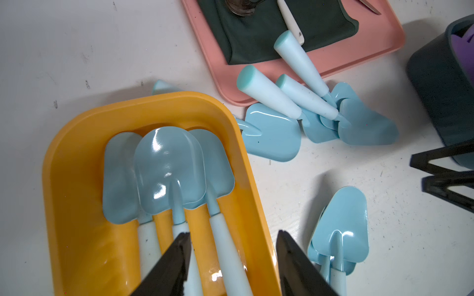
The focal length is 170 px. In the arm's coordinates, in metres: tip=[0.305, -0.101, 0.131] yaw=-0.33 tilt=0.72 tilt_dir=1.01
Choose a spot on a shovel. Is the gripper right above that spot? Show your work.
Shovel: pixel (168, 160)
Spot straight below the gripper: (217, 212)
Gap right in the picture ≈ -0.053 m
Gap up in the picture ≈ 0.050 m
Picture right, in the arm's axes = (cos(yaw), sin(yaw)) = (cos(-0.33), sin(-0.33)) = (0.946, -0.324)
Picture up, in the arm's axes = (-sin(yaw), cos(yaw)) = (0.324, 0.946)
Move = gap right * picture right + gap up * picture up = -0.053 * (0.946, -0.324) + 0.050 * (0.324, 0.946) = (-0.034, 0.064) m
Goal = tip + move = (0.305, -0.101) + (-0.034, 0.064) = (0.271, -0.037) m
Distance to move = sqrt((-0.034)^2 + 0.064^2) = 0.072 m
Lined up (within 0.02 m)? 0.072 >= 0.02, so no
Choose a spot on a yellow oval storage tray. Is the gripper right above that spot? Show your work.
Yellow oval storage tray: pixel (92, 246)
Spot straight below the gripper: (217, 212)
Gap right in the picture ≈ -0.116 m
Gap up in the picture ≈ -0.024 m
Picture right, in the arm's axes = (cos(yaw), sin(yaw)) = (cos(-0.33), sin(-0.33)) = (0.946, -0.324)
Picture up, in the arm's axes = (-sin(yaw), cos(yaw)) = (0.324, 0.946)
Move = gap right * picture right + gap up * picture up = -0.116 * (0.946, -0.324) + (-0.024) * (0.324, 0.946) = (-0.118, 0.015) m
Goal = tip + move = (0.305, -0.101) + (-0.118, 0.015) = (0.187, -0.086) m
Distance to move = sqrt((-0.118)^2 + 0.015^2) = 0.119 m
Lined up (within 0.02 m)? 0.119 >= 0.02, so no
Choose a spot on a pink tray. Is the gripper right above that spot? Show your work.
Pink tray: pixel (379, 38)
Spot straight below the gripper: (217, 212)
Gap right in the picture ≈ 0.304 m
Gap up in the picture ≈ 0.283 m
Picture right, in the arm's axes = (cos(yaw), sin(yaw)) = (cos(-0.33), sin(-0.33)) = (0.946, -0.324)
Picture up, in the arm's axes = (-sin(yaw), cos(yaw)) = (0.324, 0.946)
Move = gap right * picture right + gap up * picture up = 0.304 * (0.946, -0.324) + 0.283 * (0.324, 0.946) = (0.379, 0.169) m
Goal = tip + move = (0.305, -0.101) + (0.379, 0.169) = (0.684, 0.068) m
Distance to move = sqrt(0.379^2 + 0.169^2) = 0.415 m
Lined up (within 0.02 m)? 0.415 >= 0.02, so no
